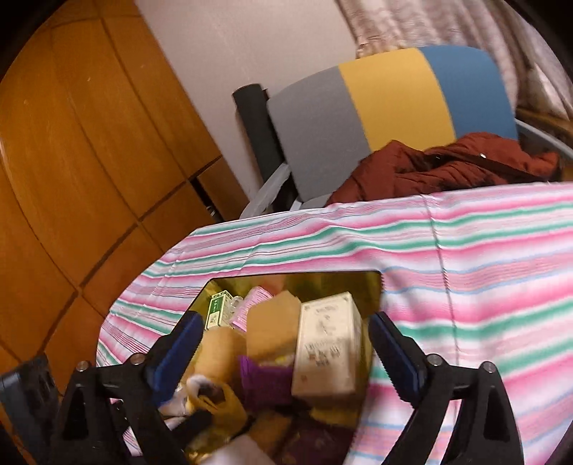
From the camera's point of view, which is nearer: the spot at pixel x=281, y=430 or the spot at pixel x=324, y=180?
the spot at pixel x=281, y=430
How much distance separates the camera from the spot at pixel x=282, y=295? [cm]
about 23.2 centimeters
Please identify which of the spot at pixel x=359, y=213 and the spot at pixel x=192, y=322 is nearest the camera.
the spot at pixel x=192, y=322
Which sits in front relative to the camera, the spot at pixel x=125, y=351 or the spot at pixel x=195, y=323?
the spot at pixel x=195, y=323
